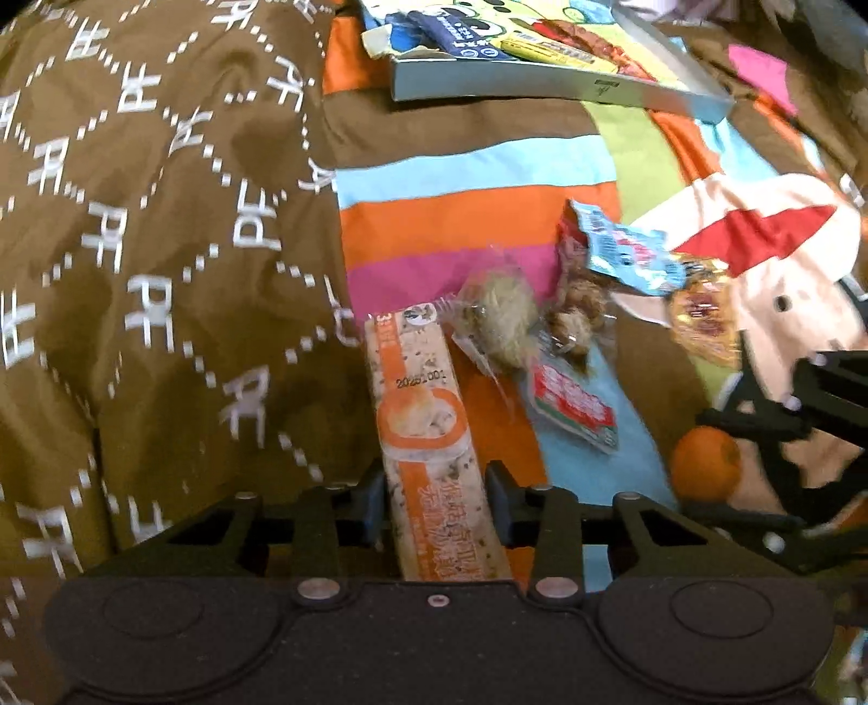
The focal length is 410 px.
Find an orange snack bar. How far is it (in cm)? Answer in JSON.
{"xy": [420, 417], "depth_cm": 14.4}
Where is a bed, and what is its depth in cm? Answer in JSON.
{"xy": [461, 228], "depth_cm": 22.6}
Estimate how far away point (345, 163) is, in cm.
24.2
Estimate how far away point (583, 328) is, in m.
0.208
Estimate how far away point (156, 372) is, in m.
0.141
